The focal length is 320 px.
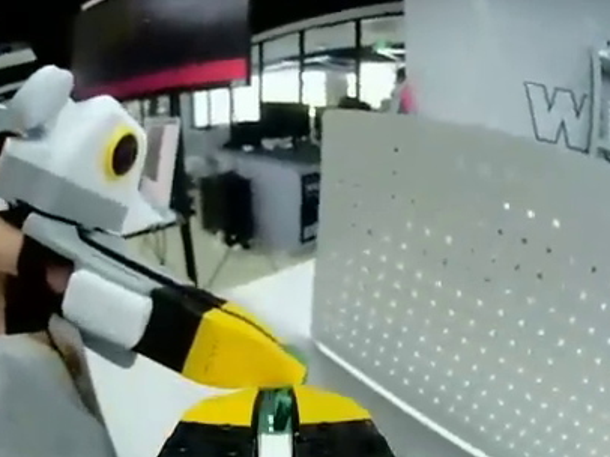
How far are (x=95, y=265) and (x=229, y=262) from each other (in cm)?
245.7

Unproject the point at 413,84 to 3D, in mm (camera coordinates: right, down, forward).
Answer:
(973, -1252, 2479)

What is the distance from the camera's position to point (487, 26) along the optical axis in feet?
6.30

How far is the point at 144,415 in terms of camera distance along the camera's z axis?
1.113ft

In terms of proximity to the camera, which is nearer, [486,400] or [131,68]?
[486,400]

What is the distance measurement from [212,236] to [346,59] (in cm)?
279.4

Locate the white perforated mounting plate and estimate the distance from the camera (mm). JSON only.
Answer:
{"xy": [510, 304], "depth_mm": 262}

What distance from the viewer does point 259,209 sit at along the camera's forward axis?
2.67 meters

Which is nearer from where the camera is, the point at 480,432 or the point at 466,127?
the point at 466,127

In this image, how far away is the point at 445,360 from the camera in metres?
0.33

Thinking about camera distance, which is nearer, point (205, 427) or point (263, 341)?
point (205, 427)

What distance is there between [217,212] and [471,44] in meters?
2.66

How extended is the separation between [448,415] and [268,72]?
523.0cm

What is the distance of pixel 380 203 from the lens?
36.3 centimetres

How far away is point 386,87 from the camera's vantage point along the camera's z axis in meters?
3.38

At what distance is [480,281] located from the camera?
0.935 feet

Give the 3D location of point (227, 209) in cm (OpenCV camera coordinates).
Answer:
(-65.2, -16.1, 263.9)

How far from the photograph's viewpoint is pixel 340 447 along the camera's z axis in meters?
0.07

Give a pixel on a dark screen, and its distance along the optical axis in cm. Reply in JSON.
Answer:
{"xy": [164, 26], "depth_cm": 56.4}
